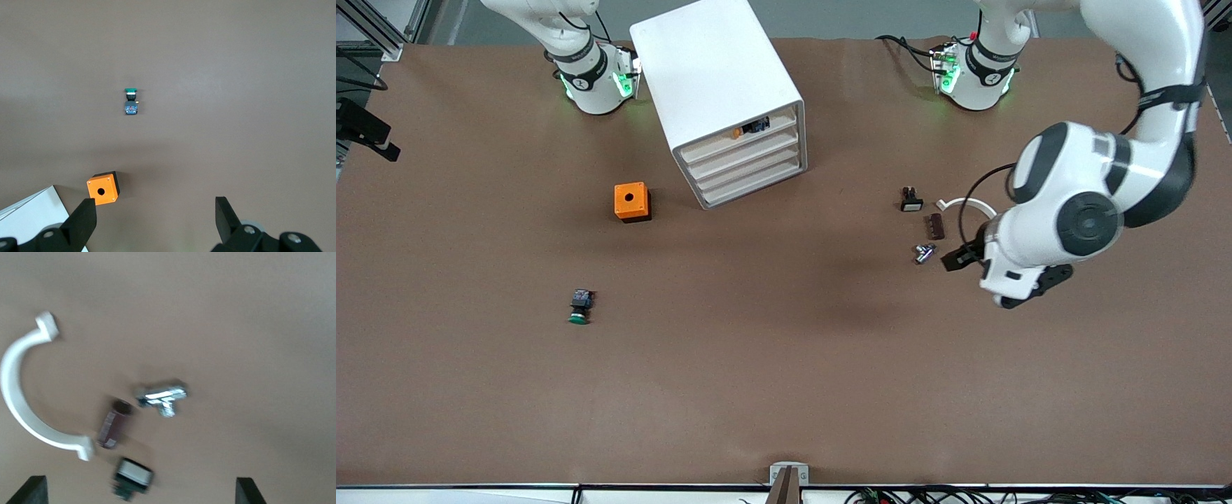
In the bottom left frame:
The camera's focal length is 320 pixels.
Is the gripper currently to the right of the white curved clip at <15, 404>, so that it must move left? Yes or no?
Yes

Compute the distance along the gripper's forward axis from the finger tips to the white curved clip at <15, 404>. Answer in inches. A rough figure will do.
The white curved clip at <15, 404>: 10 inches.

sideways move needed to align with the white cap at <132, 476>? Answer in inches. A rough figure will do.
1 inch left, more or less.

